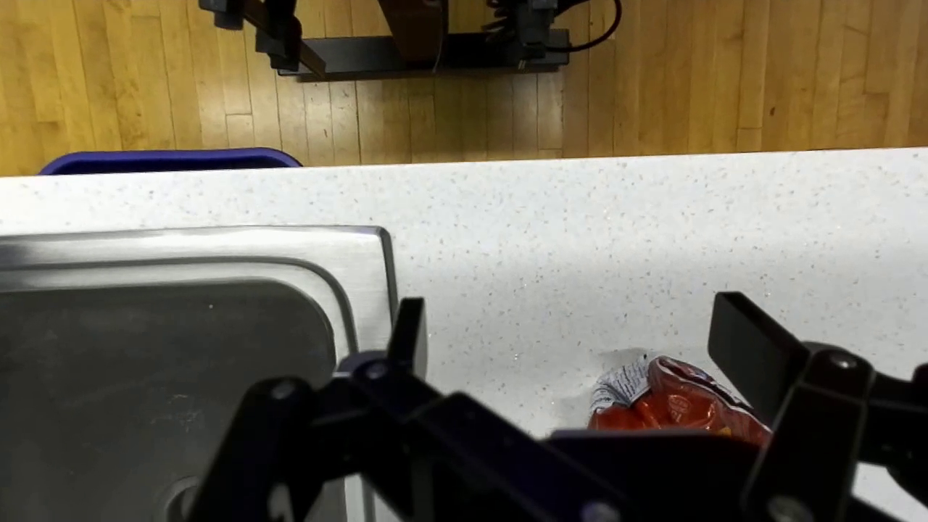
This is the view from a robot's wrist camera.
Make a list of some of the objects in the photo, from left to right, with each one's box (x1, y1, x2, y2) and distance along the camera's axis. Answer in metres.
- stainless steel sink: [0, 227, 396, 522], 0.518 m
- blue plastic bin: [39, 148, 302, 175], 0.769 m
- red plastic snack bag: [589, 355, 770, 446], 0.340 m

